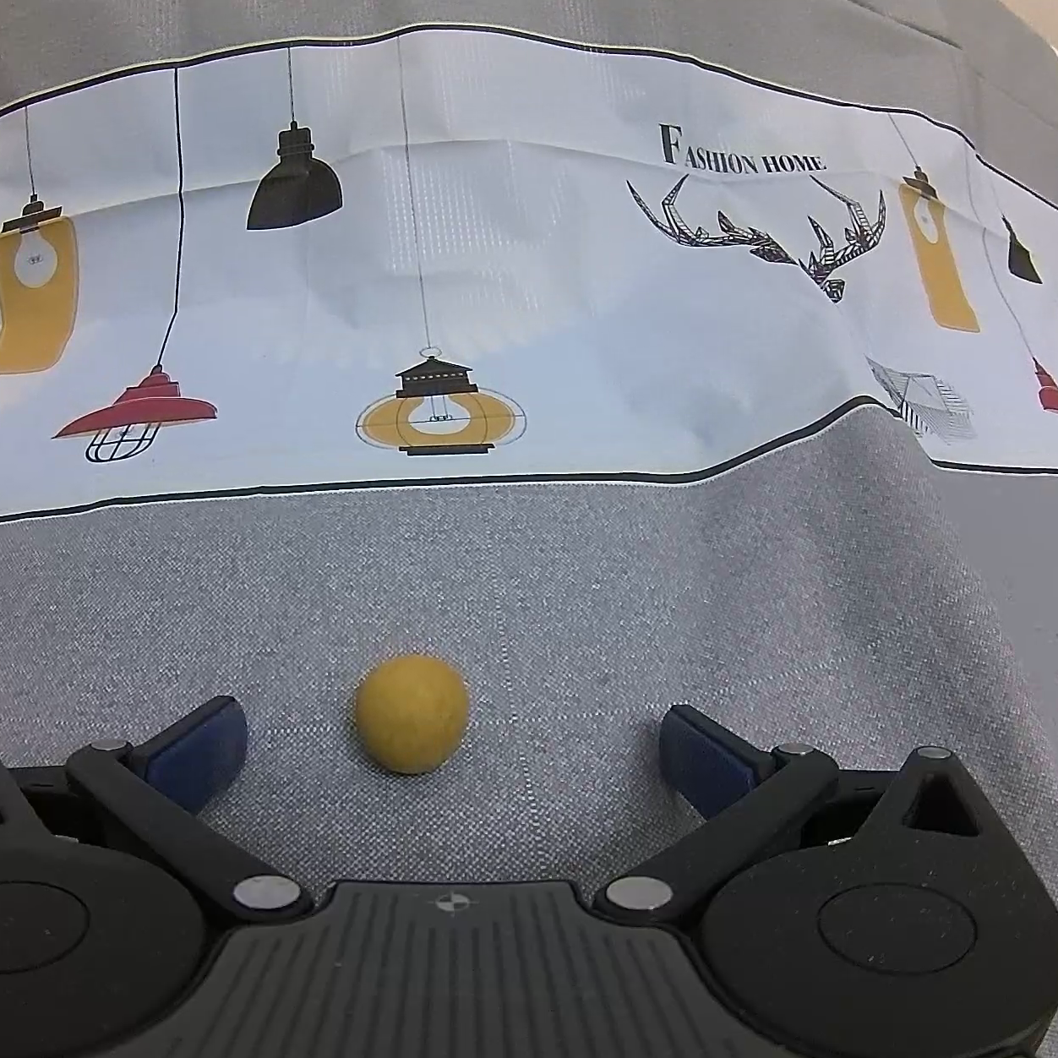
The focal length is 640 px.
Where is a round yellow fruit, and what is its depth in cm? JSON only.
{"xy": [411, 712], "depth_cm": 13.3}
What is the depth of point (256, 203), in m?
0.302
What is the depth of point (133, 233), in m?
0.298
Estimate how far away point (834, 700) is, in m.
0.145
